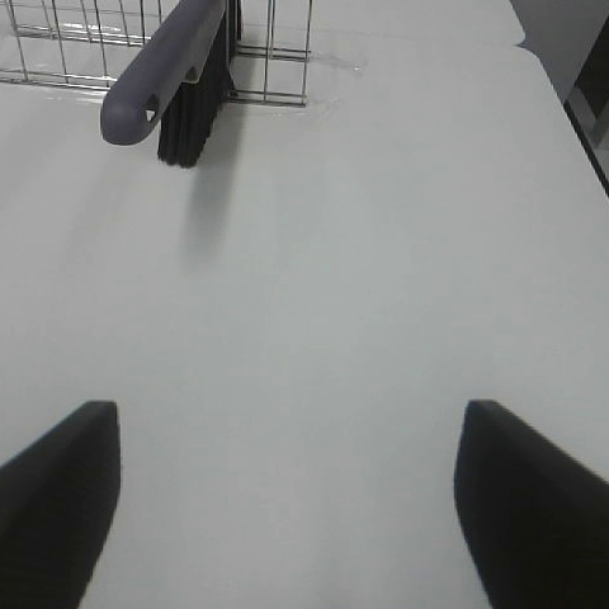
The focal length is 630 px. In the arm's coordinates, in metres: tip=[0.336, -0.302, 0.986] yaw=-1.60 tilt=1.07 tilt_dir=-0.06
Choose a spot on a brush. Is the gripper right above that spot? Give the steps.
Brush: pixel (170, 70)
Going straight down, the gripper lands: below the picture
Error right in the picture ≈ -0.061 m
Error up in the picture ≈ 0.292 m
Picture right, in the arm's axes = (cos(yaw), sin(yaw)) = (cos(-1.60), sin(-1.60)) = (-0.029, -1.000)
Picture up, in the arm's axes = (-sin(yaw), cos(yaw)) = (1.000, -0.029)
Move = error right · picture right + error up · picture up = -0.061 · (-0.029, -1.000) + 0.292 · (1.000, -0.029) = (0.294, 0.053) m
Target = tip + move = (0.336, -0.302) + (0.294, 0.053) = (0.630, -0.249) m
Length of the move = √(0.294² + 0.053²) = 0.299 m
Lined up (within 0.02 m)? 0.299 ≥ 0.02, so no
